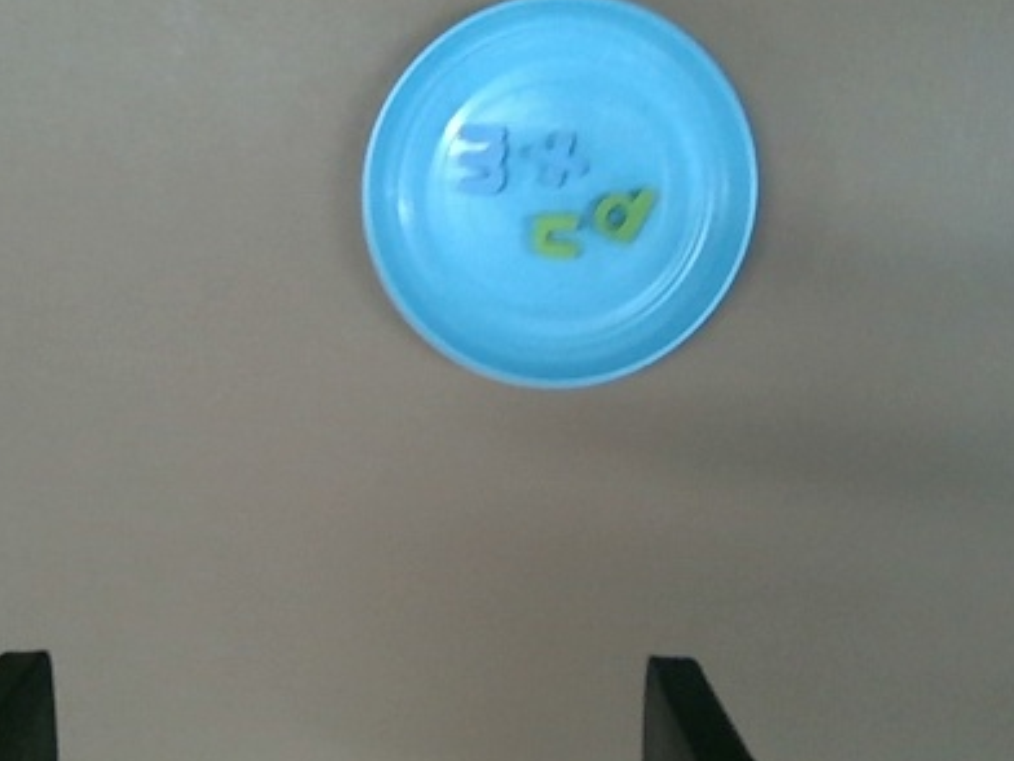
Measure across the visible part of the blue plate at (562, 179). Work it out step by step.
Physical size ≈ 19.9 cm
Opposite edges: (363, 190), (756, 190)
Size in pixels = 756 - 363 = 393 px
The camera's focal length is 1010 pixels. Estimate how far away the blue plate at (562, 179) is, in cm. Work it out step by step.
Depth = focal length * physical size / size in pixels = 1010 * 19.9 / 393 = 51.1 cm
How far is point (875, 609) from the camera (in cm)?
56.5
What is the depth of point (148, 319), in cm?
57.0
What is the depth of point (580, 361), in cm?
53.6
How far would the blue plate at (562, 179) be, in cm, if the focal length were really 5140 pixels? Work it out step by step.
Depth = focal length * physical size / size in pixels = 5140 * 19.9 / 393 = 260.3 cm
